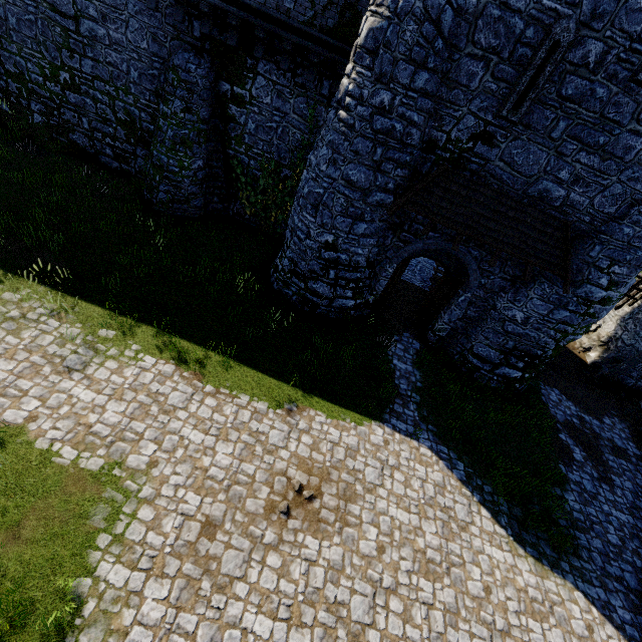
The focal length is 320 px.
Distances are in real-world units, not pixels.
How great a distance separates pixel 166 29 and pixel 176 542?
1616 cm

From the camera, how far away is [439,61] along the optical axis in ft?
26.9

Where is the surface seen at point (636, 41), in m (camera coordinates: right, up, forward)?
(7.25, 6.42, 7.38)

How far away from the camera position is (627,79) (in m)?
7.79

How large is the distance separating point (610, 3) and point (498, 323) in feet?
29.0

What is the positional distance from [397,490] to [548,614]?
4276mm

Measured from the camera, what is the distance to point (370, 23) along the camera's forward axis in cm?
791

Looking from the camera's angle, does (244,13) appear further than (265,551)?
Yes

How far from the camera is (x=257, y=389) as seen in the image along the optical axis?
30.6 feet

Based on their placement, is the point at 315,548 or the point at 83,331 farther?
the point at 83,331

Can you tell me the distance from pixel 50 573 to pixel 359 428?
23.5ft

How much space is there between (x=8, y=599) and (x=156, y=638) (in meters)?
2.44

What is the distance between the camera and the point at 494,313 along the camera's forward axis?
1232cm

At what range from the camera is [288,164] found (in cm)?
1373

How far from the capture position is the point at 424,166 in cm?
990

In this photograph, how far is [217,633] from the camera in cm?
565

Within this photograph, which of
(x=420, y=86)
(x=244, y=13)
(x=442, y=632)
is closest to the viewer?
(x=442, y=632)

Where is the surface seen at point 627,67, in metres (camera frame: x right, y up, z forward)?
(7.32, 6.05, 7.67)

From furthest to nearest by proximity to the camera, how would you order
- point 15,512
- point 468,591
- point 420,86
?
point 420,86, point 468,591, point 15,512

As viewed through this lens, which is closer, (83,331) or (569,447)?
(83,331)

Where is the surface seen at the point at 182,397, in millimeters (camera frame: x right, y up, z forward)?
(-3635, -2008, 8398)

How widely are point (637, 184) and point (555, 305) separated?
4.01 m

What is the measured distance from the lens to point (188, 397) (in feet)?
27.7
